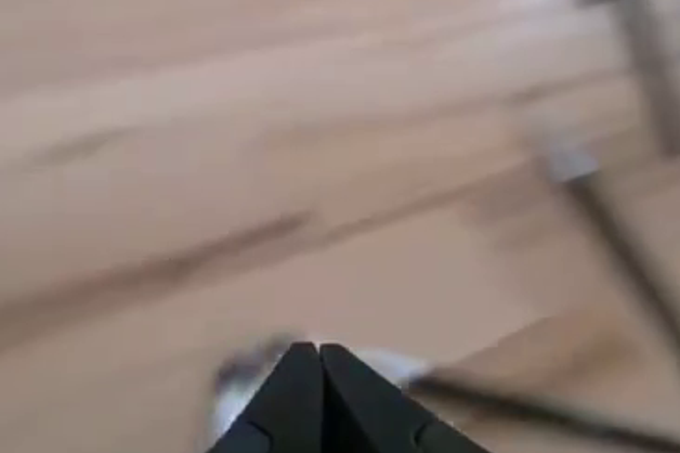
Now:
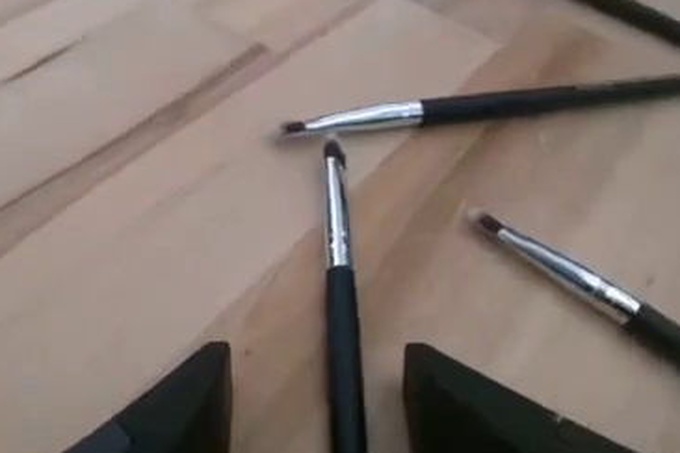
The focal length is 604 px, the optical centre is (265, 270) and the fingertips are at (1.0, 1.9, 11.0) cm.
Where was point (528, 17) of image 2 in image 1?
[585, 295]
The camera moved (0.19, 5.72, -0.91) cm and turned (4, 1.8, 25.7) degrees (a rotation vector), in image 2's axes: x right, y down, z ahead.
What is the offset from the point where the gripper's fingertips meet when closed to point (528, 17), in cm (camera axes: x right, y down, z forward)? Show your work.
In image 1: (585, 295)
Lens distortion: small
Corrected for the turn = (585, 295) rotated by (-4, -1.8, -25.7) degrees = (550, 200)
Disparity in y = 200 − 17 = 183 px
Pixels from centre = 200 − 270 = -70 px
Depth = (focal length × move down − pixels from centre × move ahead) / disparity = (604 × 5.72 − (-70) × (-0.91)) / 183 = (3454.88 − 63.7) / 183 = 3391.18 / 183 = 18.5 cm
Right of the camera = (x − centre x) × depth / focal length = (528 − 265) × 18.5 / 604 = 8.1 cm
Down from the camera = (y − centre y) × depth / focal length = (17 − 270) × 18.5 / 604 = -7.7 cm
From the fingertips = (right, down, depth) − fingertips = (8.1, -7.7, 18.5) − (1.0, 1.9, 11.0) = (7.1, -9.6, 7.5) cm
Between the fingers? no
